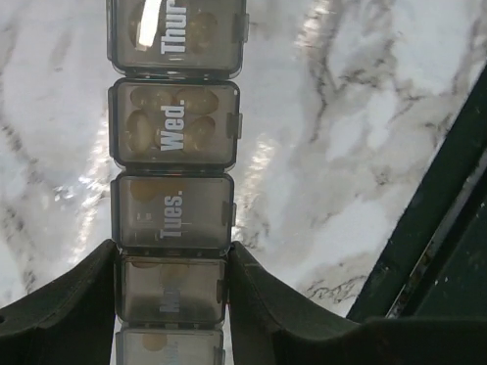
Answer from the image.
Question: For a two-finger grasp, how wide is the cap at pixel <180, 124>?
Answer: It's about 2.5 centimetres across.

